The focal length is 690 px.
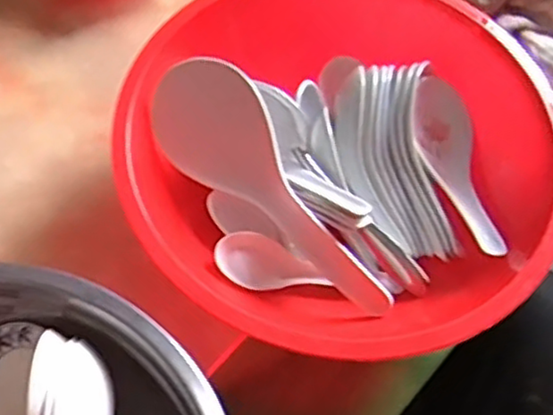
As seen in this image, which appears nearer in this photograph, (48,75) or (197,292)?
(197,292)

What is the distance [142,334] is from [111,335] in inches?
0.83

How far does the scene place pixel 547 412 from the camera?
1.503 ft

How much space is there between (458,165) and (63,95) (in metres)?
0.271

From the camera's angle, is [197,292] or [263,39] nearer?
[197,292]

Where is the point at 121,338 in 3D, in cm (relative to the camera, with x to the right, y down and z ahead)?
(-7.9, 6.7, 34.6)

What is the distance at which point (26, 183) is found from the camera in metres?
0.448

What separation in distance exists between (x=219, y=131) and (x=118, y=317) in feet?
0.414

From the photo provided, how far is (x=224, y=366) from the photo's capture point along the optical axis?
41.2 centimetres

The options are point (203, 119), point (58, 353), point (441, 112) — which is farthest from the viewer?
point (441, 112)

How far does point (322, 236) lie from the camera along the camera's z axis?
0.388m

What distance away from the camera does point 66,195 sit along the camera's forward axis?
44.9cm

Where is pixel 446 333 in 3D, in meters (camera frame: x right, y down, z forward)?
(0.081, 0.061, 0.339)

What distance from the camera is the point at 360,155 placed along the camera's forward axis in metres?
0.429

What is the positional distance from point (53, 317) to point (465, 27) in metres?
0.301

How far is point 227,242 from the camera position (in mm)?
410

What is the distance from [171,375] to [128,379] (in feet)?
0.113

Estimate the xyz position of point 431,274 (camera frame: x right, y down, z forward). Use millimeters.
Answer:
(90, 40, 414)

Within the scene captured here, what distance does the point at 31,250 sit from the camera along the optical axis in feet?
1.414

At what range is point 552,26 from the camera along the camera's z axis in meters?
0.526

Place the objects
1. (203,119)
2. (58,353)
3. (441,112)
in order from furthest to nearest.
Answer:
(441,112) > (203,119) > (58,353)

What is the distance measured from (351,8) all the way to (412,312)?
20.1 cm

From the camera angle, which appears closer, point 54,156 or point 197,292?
point 197,292
